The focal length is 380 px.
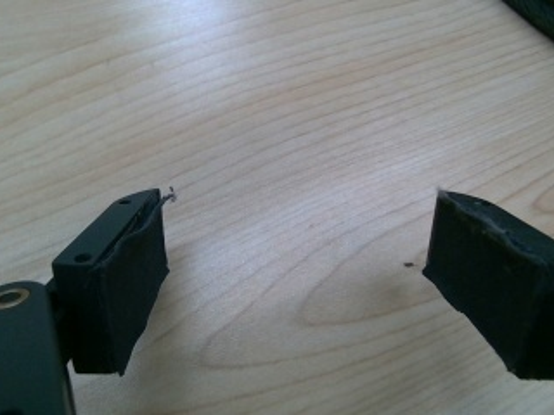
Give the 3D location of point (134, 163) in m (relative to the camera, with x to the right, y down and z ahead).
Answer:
(-0.048, -0.015, 0.125)

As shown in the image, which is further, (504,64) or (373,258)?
(504,64)

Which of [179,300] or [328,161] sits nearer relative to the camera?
[179,300]

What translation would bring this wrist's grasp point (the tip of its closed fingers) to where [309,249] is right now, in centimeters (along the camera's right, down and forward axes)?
(0.5, 0.5, 0.2)

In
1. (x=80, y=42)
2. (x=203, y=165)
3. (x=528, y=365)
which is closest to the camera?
(x=528, y=365)

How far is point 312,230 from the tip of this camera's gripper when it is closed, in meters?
0.009

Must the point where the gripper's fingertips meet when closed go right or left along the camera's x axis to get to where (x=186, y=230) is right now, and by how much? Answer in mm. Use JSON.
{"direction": "left", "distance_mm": 33}

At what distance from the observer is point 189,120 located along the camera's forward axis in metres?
0.135

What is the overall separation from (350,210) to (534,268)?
6.3cm

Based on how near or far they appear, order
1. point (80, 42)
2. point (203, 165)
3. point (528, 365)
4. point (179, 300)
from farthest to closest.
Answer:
point (80, 42), point (203, 165), point (179, 300), point (528, 365)

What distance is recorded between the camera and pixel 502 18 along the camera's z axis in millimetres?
180

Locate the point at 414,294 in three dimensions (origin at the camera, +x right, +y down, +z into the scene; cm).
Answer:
(4.0, 2.6, 11.3)

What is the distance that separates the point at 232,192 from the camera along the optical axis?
12.3 centimetres

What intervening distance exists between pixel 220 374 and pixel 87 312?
47mm

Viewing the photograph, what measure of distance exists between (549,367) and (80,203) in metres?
0.124

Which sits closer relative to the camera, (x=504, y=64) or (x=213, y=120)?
(x=213, y=120)

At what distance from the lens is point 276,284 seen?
0.110 meters

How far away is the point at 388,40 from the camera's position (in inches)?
6.48

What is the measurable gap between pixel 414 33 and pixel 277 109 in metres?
0.078

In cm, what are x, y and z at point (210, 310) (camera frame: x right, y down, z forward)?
(-1.9, 2.9, 10.5)

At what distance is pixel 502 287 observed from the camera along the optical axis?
72 millimetres

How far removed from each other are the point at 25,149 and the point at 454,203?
5.20 inches

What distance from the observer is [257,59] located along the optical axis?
15.2 centimetres

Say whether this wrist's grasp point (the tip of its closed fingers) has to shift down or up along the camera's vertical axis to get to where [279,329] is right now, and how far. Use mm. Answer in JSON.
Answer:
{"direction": "down", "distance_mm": 26}

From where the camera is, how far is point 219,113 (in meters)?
0.137

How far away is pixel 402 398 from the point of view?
0.099 meters

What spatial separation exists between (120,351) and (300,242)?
2.49 inches
